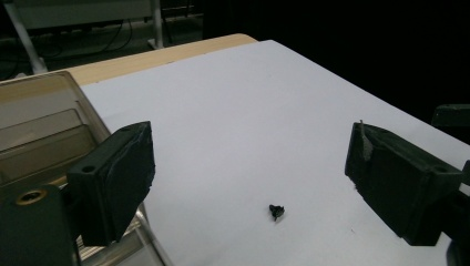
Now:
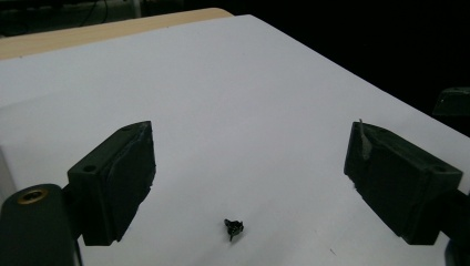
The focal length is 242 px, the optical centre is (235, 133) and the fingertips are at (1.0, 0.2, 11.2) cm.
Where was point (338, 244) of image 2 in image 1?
[358, 226]
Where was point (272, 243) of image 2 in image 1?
[306, 223]
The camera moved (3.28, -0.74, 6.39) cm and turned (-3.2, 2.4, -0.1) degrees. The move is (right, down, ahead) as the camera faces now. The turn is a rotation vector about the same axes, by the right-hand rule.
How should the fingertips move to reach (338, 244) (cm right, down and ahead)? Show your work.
Same point in image 1: (358, 226)
Lens distortion: small
Without the rotation = (358, 226) rotated by (3.2, -2.4, 0.1) degrees = (343, 209)
Disparity in y = 209 − 244 = -35 px
Pixels from centre = 209 − 133 = 76 px
Depth = (focal length × move down − pixels from centre × move ahead) ÷ disparity = (242 × (-0.74) − 76 × 6.39) ÷ (-35) = (-179.08 − 485.64) ÷ (-35) = -664.72 ÷ (-35) = 19.0 cm
Right of the camera = (x − centre x) × depth ÷ focal length = (338 − 235) × 19.0 ÷ 242 = 8.1 cm
Down from the camera = (y − centre y) × depth ÷ focal length = (244 − 133) × 19.0 ÷ 242 = 8.7 cm
Offset = (right, down, depth) − fingertips = (8.1, 8.7, 19.0) − (1.0, 0.2, 11.2) = (7.1, 8.5, 7.8) cm
Would closing now pinch that exact spot? no
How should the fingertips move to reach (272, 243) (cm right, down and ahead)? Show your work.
Same point in image 1: (306, 223)
Lens distortion: small
Without the rotation = (306, 223) rotated by (3.2, -2.4, 0.1) degrees = (294, 207)
Disparity in y = 207 − 243 = -36 px
Pixels from centre = 207 − 133 = 74 px
Depth = (focal length × move down − pixels from centre × move ahead) ÷ disparity = (242 × (-0.74) − 74 × 6.39) ÷ (-36) = (-179.08 − 472.86) ÷ (-36) = -651.94 ÷ (-36) = 18.1 cm
Right of the camera = (x − centre x) × depth ÷ focal length = (272 − 235) × 18.1 ÷ 242 = 2.8 cm
Down from the camera = (y − centre y) × depth ÷ focal length = (243 − 133) × 18.1 ÷ 242 = 8.2 cm
Offset = (right, down, depth) − fingertips = (2.8, 8.2, 18.1) − (1.0, 0.2, 11.2) = (1.8, 8.0, 6.9) cm
Would closing now pinch that exact spot? no
